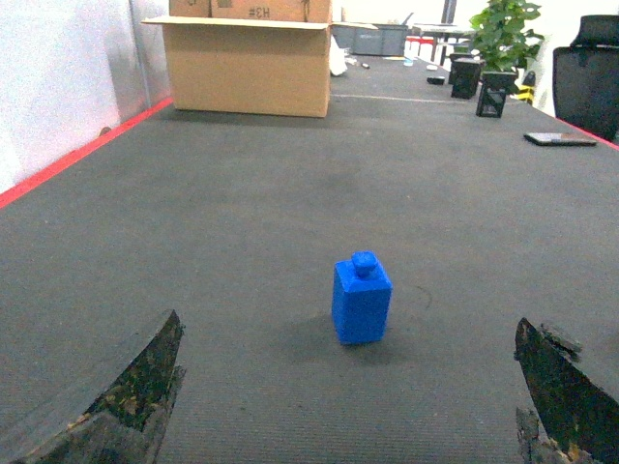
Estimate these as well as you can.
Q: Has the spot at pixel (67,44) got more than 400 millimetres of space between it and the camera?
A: yes
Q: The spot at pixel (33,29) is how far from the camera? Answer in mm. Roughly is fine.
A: 722 millimetres
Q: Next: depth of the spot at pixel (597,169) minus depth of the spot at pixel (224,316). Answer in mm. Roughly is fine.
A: 460 millimetres
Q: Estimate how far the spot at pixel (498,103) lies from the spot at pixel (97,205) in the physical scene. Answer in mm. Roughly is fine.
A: 1179 millimetres
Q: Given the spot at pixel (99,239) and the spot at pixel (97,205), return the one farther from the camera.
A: the spot at pixel (97,205)
